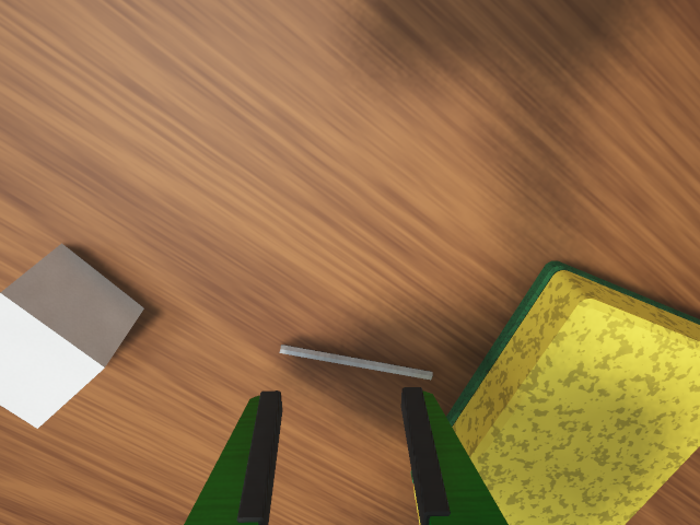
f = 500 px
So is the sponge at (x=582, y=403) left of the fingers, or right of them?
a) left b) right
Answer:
b
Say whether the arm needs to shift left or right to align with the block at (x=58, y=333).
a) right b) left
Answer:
b
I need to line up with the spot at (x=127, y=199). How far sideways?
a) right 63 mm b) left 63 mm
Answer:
b
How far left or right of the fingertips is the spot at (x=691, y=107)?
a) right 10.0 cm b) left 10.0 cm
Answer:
a
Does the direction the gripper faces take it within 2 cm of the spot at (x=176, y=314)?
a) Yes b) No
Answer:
b
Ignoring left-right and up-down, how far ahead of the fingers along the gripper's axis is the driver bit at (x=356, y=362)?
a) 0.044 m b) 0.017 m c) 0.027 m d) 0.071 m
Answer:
c
